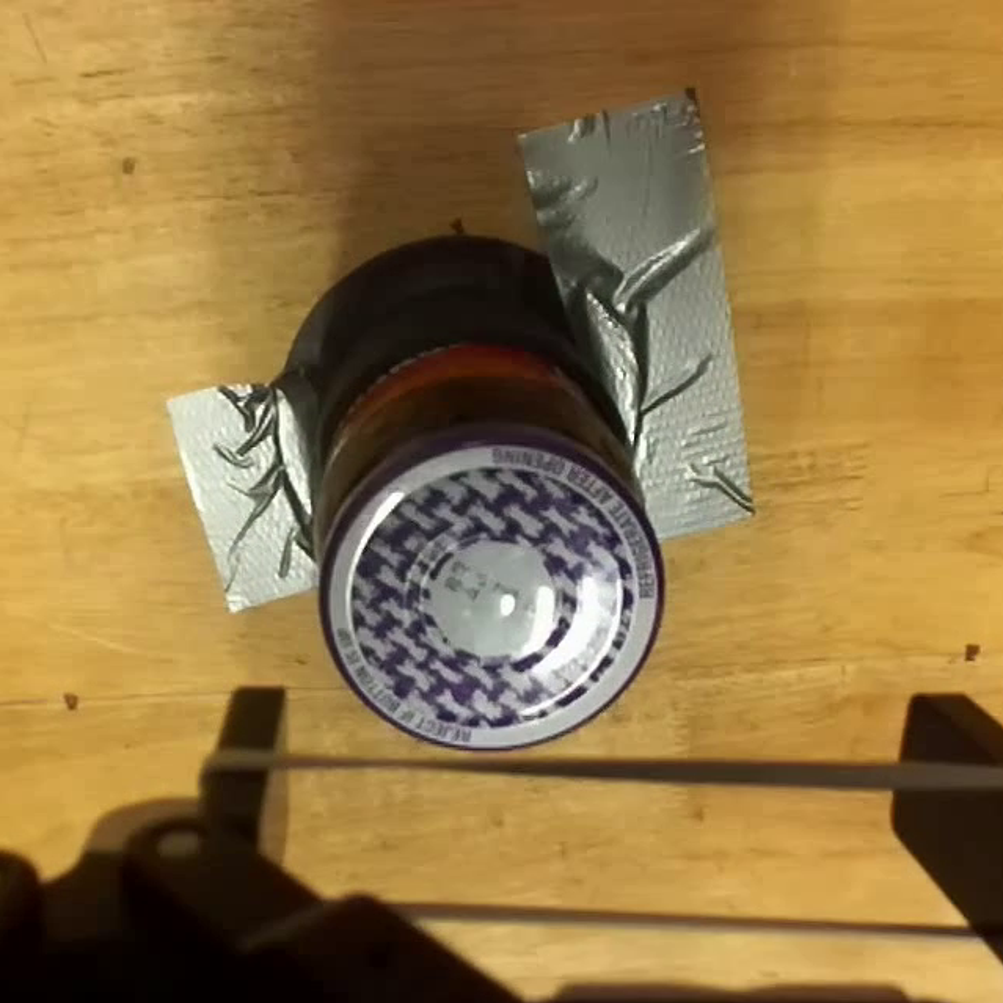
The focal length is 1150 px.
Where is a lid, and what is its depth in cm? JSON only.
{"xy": [488, 547], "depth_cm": 21.2}
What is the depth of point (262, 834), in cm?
13.0
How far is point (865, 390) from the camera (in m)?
0.344
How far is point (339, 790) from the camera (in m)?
0.402
